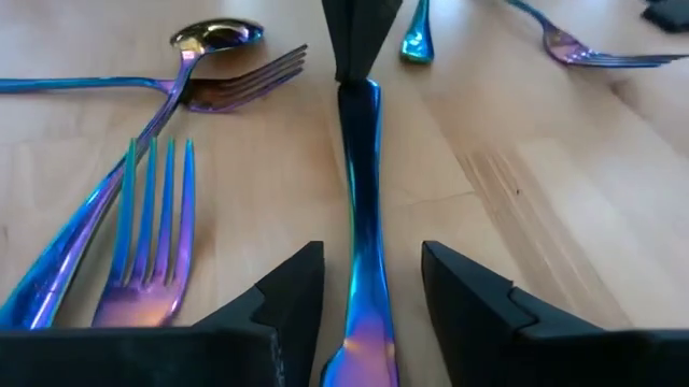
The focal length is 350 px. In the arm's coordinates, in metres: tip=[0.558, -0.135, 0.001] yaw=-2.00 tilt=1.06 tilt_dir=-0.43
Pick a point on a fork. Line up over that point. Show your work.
Fork: pixel (565, 48)
Going straight down, the gripper lands at: (379, 257)
Error right in the image: about 0.109 m
Error up in the image: about 0.128 m
Image right, in the arm's axes = (cos(yaw), sin(yaw)) = (cos(-2.00), sin(-2.00)) = (-0.416, -0.909)
Image up, in the arm's axes = (-sin(yaw), cos(yaw)) = (0.909, -0.416)
Move = error right * image right + error up * image up = 0.109 * (-0.416, -0.909) + 0.128 * (0.909, -0.416) = (0.071, -0.152) m
Goal = tip + move = (0.558, -0.135) + (0.071, -0.152) = (0.629, -0.287) m
Length of the move = sqrt(0.071^2 + (-0.152)^2) = 0.168 m
Lined up to begin with (within 0.02 m)? 0.168 >= 0.02, so no
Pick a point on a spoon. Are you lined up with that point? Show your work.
Spoon: pixel (209, 37)
Going straight down, the gripper lands at: (379, 257)
Error right in the image: about -0.081 m
Error up in the image: about 0.122 m
Image right, in the arm's axes = (cos(yaw), sin(yaw)) = (cos(-2.00), sin(-2.00)) = (-0.416, -0.909)
Image up, in the arm's axes = (-sin(yaw), cos(yaw)) = (0.909, -0.416)
Move = error right * image right + error up * image up = -0.081 * (-0.416, -0.909) + 0.122 * (0.909, -0.416) = (0.145, 0.023) m
Goal = tip + move = (0.558, -0.135) + (0.145, 0.023) = (0.703, -0.112) m
Length of the move = sqrt(0.145^2 + 0.023^2) = 0.147 m
Lined up (within 0.02 m)? 0.147 >= 0.02, so no
